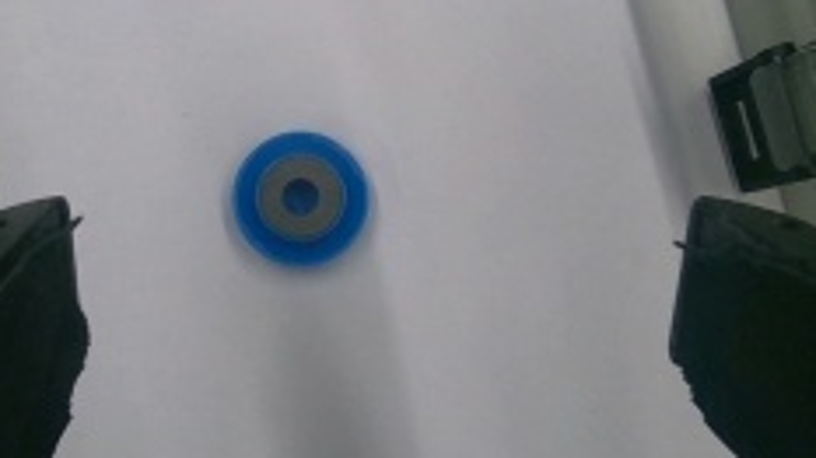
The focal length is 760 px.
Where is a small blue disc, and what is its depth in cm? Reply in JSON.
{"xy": [299, 197], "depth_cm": 16.6}
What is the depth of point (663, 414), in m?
0.165
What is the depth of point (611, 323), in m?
0.167
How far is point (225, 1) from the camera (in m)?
0.177
